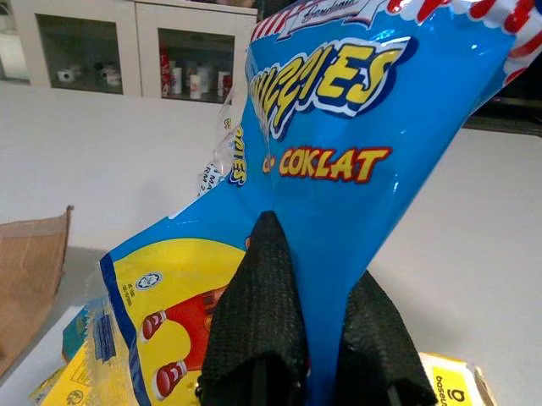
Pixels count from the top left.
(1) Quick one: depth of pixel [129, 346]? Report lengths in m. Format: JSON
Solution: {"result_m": 0.10}
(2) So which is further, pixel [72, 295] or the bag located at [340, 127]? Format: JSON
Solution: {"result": "pixel [72, 295]"}
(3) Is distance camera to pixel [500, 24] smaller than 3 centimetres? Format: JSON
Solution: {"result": false}
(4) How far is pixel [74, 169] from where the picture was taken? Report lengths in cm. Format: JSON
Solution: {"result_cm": 37}
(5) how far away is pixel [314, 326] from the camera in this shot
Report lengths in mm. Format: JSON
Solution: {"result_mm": 65}
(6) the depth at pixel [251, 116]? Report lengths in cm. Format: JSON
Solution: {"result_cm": 14}
